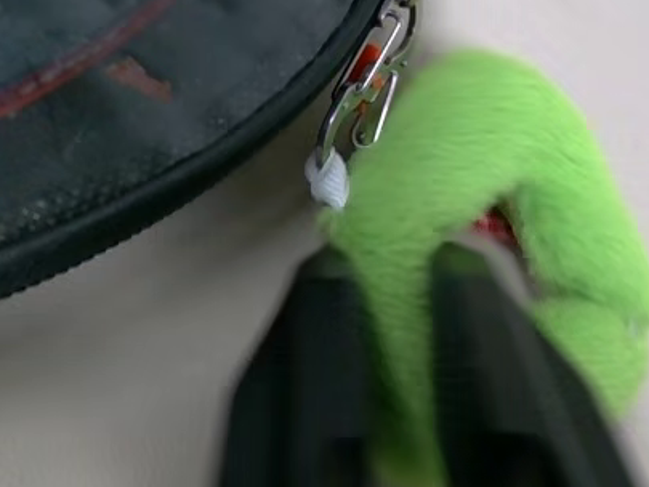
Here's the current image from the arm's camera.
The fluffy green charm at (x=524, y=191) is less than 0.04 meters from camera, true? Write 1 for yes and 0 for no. 0
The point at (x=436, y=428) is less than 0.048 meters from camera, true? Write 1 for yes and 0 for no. 0
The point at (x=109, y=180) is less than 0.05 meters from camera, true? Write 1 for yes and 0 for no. 0
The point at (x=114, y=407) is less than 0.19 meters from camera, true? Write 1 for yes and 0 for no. 1
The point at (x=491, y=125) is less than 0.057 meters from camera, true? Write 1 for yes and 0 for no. 0
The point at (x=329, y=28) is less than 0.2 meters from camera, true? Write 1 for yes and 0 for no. 1
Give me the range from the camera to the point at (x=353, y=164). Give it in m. 0.097 meters
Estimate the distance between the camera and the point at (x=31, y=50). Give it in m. 0.088 meters
